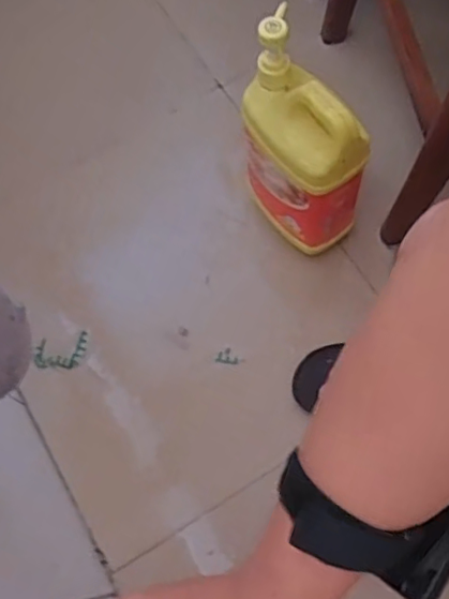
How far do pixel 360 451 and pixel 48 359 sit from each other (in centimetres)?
61.4

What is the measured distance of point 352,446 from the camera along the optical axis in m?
0.252

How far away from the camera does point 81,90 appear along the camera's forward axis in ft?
4.005

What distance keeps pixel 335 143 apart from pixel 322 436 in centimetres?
41.5

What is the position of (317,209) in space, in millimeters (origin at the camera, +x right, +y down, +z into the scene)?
(104, -100, 715)

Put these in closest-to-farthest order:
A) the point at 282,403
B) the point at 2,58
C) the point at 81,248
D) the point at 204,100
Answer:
the point at 282,403
the point at 81,248
the point at 204,100
the point at 2,58

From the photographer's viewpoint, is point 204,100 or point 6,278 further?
point 204,100

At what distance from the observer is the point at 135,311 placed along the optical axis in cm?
80.5

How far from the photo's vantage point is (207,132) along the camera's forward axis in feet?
3.088

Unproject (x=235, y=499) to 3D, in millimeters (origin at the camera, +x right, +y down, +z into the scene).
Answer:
(12, 233, 728)

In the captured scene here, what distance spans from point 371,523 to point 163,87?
814 mm

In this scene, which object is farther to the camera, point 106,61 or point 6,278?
point 106,61

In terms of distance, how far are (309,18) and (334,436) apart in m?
0.870

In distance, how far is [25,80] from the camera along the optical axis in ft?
3.942

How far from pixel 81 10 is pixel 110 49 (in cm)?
7.4

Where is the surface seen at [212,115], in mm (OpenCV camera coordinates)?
(-16, -258, 924)

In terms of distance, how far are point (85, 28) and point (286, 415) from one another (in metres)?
0.790

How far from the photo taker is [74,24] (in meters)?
1.153

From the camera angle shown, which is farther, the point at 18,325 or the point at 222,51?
the point at 222,51

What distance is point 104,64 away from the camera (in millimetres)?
1187

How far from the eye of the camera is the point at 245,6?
0.987m

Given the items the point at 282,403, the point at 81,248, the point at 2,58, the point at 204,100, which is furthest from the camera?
the point at 2,58

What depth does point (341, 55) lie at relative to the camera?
96.5cm
